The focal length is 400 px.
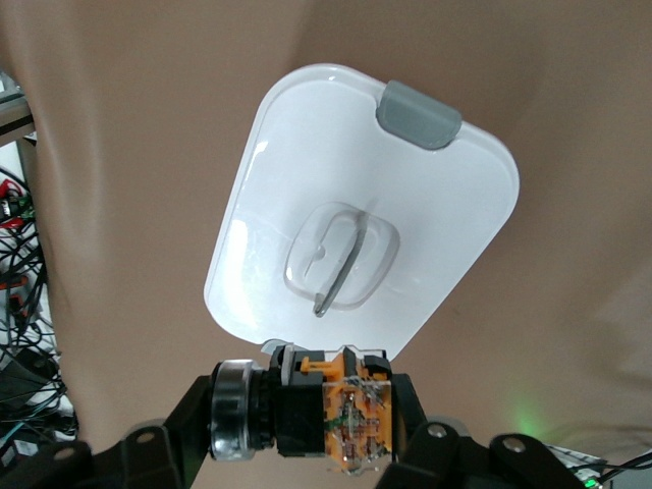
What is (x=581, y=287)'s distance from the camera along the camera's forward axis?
57.2cm

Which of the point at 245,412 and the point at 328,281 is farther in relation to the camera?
the point at 328,281

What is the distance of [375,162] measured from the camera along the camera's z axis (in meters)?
0.329

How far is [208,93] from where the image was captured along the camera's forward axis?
467 millimetres

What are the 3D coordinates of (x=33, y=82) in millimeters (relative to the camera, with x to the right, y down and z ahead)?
(-354, -197, 468)

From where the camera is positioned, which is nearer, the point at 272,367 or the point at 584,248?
the point at 272,367

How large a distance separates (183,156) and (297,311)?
258mm

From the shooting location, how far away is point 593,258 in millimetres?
542

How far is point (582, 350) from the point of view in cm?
64.2

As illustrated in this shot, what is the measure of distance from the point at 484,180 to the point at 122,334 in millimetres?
696

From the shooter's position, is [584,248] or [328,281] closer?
[328,281]

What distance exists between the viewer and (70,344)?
0.772 meters

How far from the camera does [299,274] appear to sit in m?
0.409

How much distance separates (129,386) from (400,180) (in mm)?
781

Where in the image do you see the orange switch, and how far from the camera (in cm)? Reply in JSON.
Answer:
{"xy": [307, 412], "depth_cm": 13.2}

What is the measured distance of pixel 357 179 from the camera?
1.118 ft

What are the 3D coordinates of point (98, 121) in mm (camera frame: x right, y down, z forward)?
(-293, -159, 498)

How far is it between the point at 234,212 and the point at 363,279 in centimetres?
14.4
